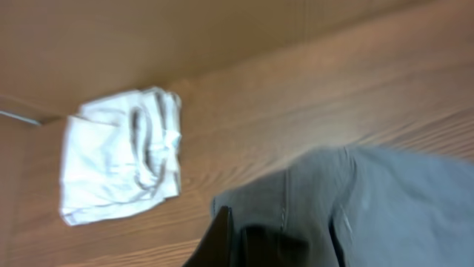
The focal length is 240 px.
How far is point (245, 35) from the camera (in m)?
0.51
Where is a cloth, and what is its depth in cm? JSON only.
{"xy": [119, 179], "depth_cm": 50.5}
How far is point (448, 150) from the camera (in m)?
0.41
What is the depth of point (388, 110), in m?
0.46
